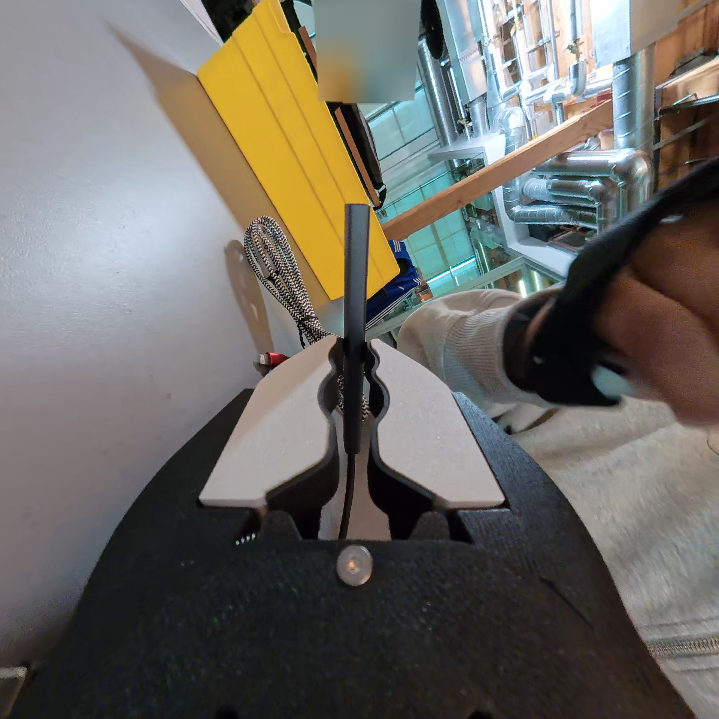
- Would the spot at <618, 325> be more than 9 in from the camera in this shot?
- No.
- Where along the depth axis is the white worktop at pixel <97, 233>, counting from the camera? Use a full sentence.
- In this image, the depth of the white worktop at pixel <97, 233> is roughly 4.5 in.
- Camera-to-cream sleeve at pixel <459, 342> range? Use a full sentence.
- Looking through the camera, the cream sleeve at pixel <459, 342> is about 9.5 in away.
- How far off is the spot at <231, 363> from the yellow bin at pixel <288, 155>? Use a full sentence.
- Measured point to point, the yellow bin at pixel <288, 155> and the spot at <231, 363> are 11.1 in apart.
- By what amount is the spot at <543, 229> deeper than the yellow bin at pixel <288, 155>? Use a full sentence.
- The extra depth of the spot at <543, 229> over the yellow bin at pixel <288, 155> is 139.8 in.
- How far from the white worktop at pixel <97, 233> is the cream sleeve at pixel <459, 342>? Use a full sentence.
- The 3D distance between the cream sleeve at pixel <459, 342> and the white worktop at pixel <97, 233> comes to 8.7 in.
